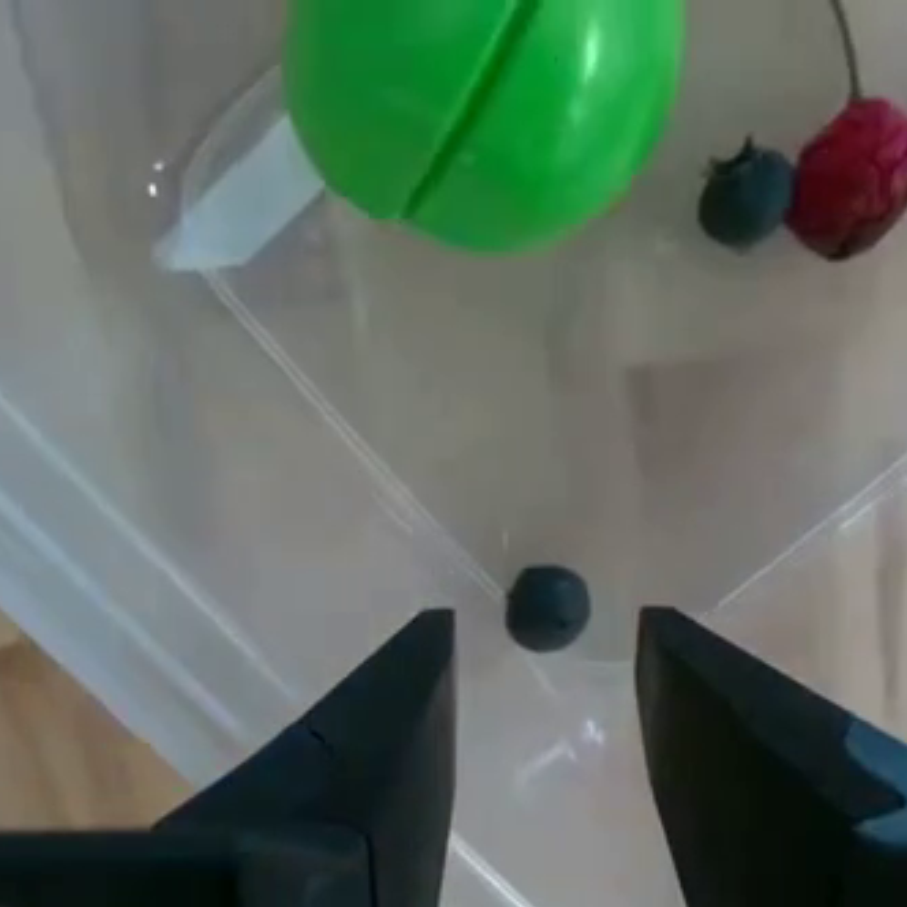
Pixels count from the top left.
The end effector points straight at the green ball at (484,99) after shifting 0.3 inches to the left and 2.5 inches up.
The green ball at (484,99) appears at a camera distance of 4.2 inches.
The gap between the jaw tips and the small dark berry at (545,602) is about 2.1 inches.
